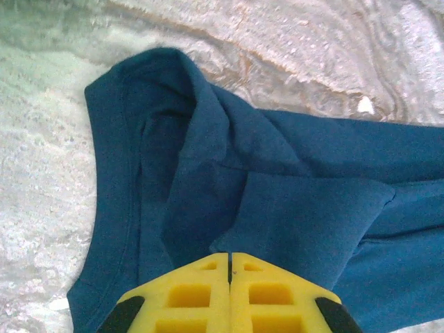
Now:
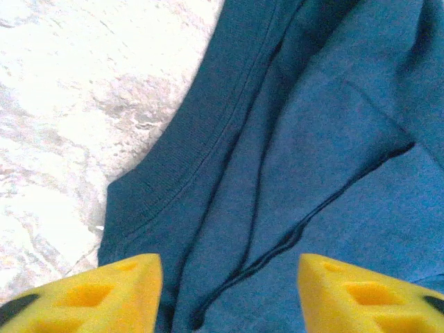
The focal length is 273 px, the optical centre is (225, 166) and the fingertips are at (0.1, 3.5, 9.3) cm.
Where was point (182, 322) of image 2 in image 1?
out of view
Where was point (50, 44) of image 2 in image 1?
[15, 217]
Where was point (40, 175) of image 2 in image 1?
[31, 295]
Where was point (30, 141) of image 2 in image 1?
[19, 277]
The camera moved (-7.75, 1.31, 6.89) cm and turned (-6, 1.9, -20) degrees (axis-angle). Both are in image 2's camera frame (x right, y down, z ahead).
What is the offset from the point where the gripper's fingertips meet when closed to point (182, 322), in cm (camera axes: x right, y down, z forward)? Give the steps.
In image 1: out of view, so can't triangulate
Depth by eye ≈ 14.4 cm
Right of the camera = (x - centre x) × depth / focal length = (182 - 225) × 14.4 / 273 = -2.3 cm
Down from the camera = (y - centre y) × depth / focal length = (322 - 166) × 14.4 / 273 = 8.2 cm
Offset = (right, down, depth) - fingertips = (-2.3, 8.2, 14.4) - (0.1, 3.5, 9.3) = (-2.4, 4.7, 5.1) cm
Between the fingers? no
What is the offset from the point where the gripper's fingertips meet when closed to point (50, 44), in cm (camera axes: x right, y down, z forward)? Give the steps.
In image 1: (15, 217)
Lens distortion: small
Corrected for the turn = (15, 217) rotated by (6, -1.9, 20) degrees = (0, 111)
Disparity in y = 111 - 44 = 67 px
Pixels from centre = 111 - 166 = -55 px
Depth = (focal length × move down - pixels from centre × move ahead) / disparity = (273 × 1.31 - (-55) × 6.89) / 67 = (357.63 - (-378.95)) / 67 = 736.58 / 67 = 11.0 cm
Right of the camera = (x - centre x) × depth / focal length = (50 - 225) × 11.0 / 273 = -7.1 cm
Down from the camera = (y - centre y) × depth / focal length = (44 - 166) × 11.0 / 273 = -4.9 cm
Offset = (right, down, depth) - fingertips = (-7.1, -4.9, 11.0) - (0.1, 3.5, 9.3) = (-7.2, -8.4, 1.7) cm
Between the fingers? no
